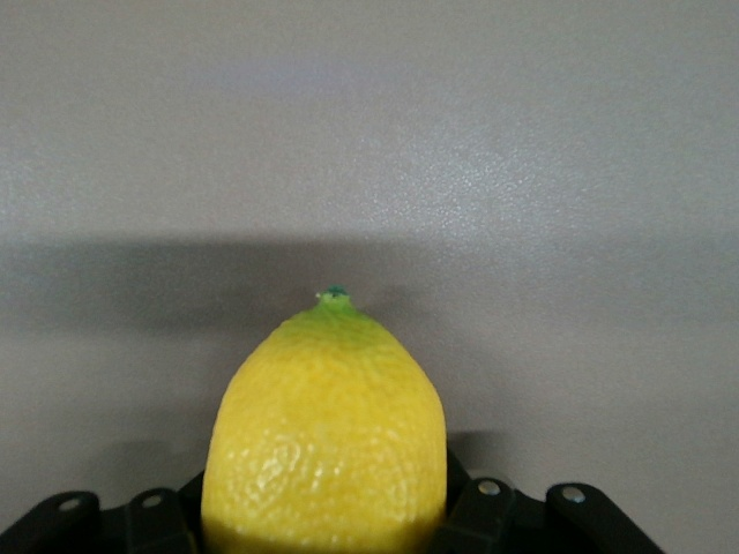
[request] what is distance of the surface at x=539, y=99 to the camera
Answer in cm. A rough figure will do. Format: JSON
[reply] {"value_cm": 14}
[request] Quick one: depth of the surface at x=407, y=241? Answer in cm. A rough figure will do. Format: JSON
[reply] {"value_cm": 14}
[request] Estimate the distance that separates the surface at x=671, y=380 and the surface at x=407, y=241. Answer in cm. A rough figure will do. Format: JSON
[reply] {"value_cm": 10}
